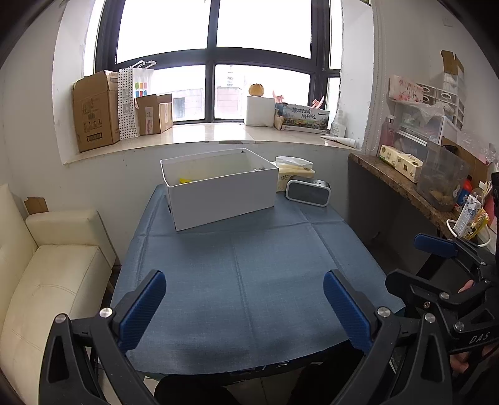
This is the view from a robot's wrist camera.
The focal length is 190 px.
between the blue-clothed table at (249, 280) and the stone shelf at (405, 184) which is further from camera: The stone shelf.
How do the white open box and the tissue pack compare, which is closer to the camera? The white open box.
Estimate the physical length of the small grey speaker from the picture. 5.5 inches.
